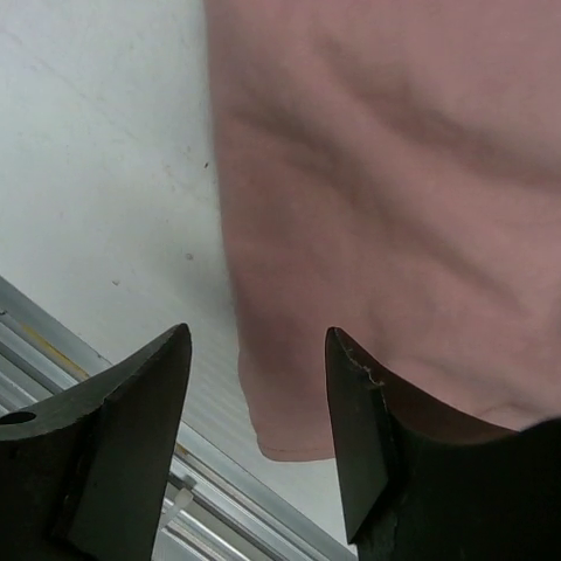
How far are the fingers' ends from the pink cloth located at (435, 160), in mm?

89 millimeters.

